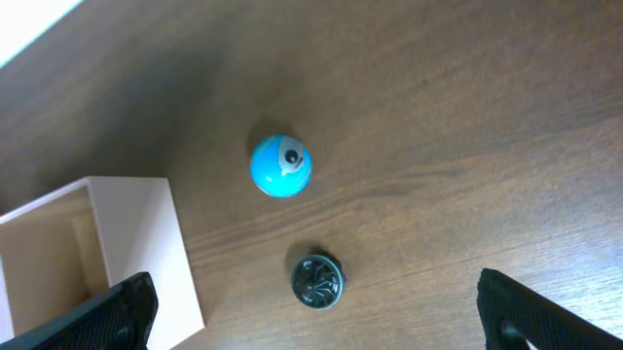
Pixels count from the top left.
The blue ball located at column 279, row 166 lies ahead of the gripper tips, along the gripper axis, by 18.9 cm.
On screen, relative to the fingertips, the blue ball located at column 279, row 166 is higher.
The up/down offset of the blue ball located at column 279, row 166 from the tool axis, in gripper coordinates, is 4.1 cm down.
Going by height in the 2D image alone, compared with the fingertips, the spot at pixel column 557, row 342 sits lower.
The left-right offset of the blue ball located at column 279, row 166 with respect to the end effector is 2.7 cm to the left.
